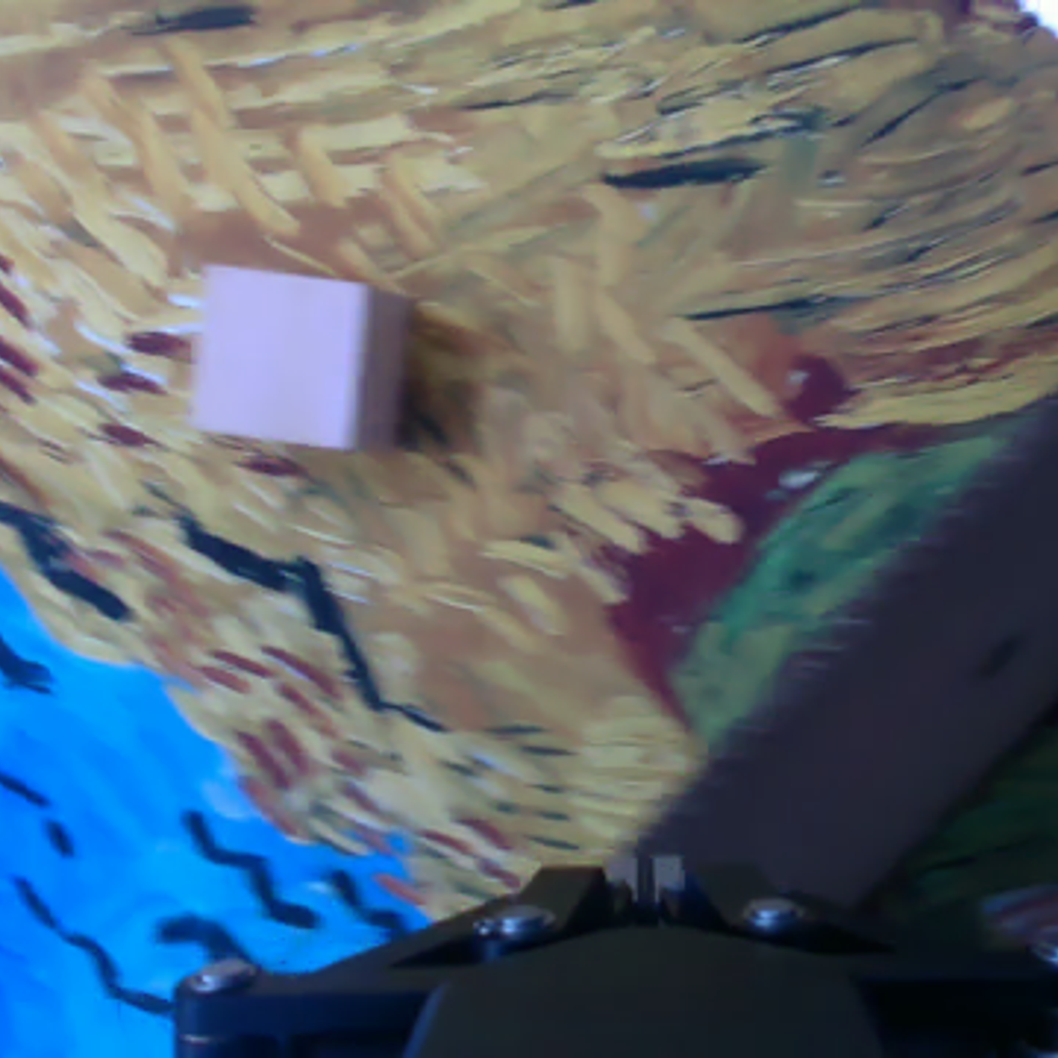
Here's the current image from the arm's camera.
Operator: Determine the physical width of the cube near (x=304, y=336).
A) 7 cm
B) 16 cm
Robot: A) 7 cm
